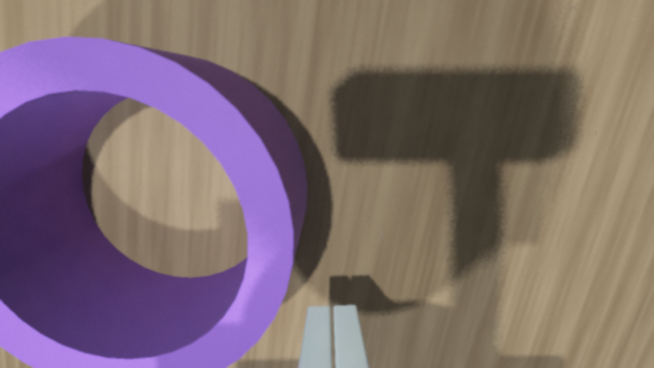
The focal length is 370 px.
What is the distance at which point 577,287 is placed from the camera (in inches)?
5.99

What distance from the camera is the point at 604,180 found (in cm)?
14.1

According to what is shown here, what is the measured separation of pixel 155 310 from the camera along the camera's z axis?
0.132 metres

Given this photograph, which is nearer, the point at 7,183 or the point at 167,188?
the point at 7,183

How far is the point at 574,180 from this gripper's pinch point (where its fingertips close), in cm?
10.5

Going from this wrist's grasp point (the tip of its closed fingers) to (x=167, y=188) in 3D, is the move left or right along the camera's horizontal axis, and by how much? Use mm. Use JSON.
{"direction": "left", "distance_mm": 64}

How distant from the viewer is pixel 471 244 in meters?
0.149

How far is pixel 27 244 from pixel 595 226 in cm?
20.1

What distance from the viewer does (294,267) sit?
6.03 inches

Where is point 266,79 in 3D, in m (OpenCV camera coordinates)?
(-0.022, -0.038, 0.134)

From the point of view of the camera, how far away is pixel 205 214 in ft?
0.486

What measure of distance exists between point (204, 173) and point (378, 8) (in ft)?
0.284

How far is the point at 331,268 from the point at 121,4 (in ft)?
0.403

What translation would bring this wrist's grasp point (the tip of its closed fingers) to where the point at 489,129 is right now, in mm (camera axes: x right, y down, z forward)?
(58, -68, 11)

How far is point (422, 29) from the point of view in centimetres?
12.9

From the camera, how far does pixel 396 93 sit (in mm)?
135

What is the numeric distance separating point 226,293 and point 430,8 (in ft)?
0.390

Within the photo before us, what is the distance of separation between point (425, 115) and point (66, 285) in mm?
136

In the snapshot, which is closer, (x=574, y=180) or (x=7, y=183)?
(x=7, y=183)

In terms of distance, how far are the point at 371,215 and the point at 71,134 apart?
11.1 centimetres

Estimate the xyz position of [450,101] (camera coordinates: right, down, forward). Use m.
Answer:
(0.044, -0.030, 0.135)

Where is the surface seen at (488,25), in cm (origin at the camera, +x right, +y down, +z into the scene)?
(5.5, -5.4, 12.8)

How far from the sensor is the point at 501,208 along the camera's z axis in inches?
5.69
